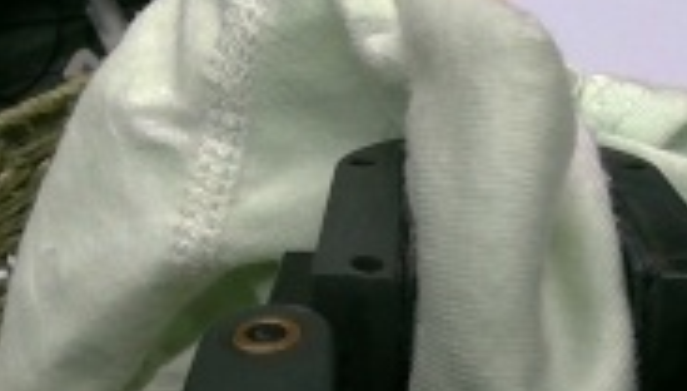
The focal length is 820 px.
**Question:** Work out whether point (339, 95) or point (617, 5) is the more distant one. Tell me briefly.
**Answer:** When point (339, 95) and point (617, 5) are compared by camera distance, the farther is point (617, 5).

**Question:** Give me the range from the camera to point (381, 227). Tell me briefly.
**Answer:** In this image, the depth of point (381, 227) is roughly 8.8 cm.

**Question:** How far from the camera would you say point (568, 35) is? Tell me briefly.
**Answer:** Point (568, 35) has a depth from the camera of 42.5 cm.

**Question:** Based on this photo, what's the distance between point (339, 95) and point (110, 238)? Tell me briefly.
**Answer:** From point (339, 95) to point (110, 238) it is 4.0 cm.

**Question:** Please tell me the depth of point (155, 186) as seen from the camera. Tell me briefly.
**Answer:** Point (155, 186) has a depth from the camera of 12.2 cm.

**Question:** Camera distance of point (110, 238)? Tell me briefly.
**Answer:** Point (110, 238) has a depth from the camera of 12.5 cm.

